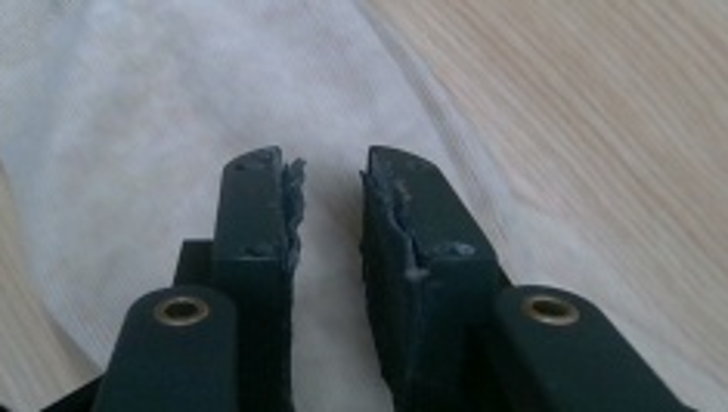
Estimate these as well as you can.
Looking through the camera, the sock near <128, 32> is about 138 millimeters away.
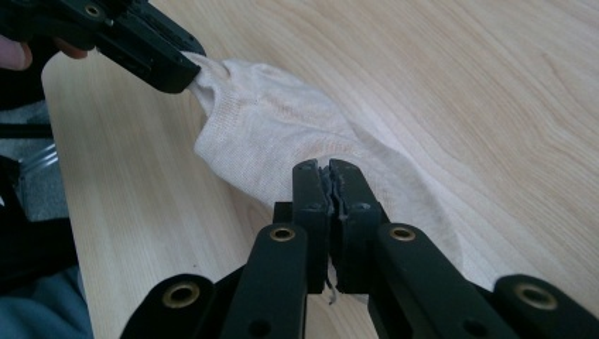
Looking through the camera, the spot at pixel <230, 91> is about 157 millimeters away.
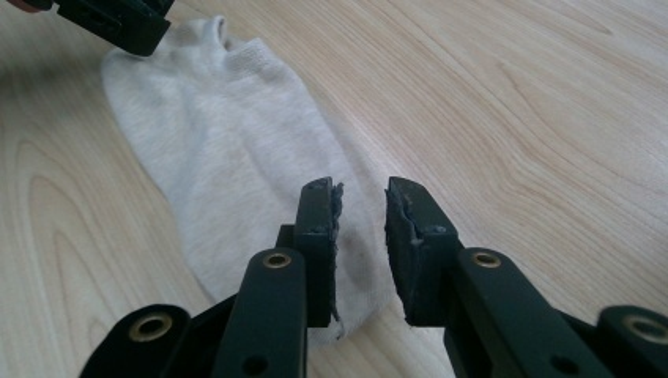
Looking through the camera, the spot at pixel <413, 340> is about 127 millimeters away.
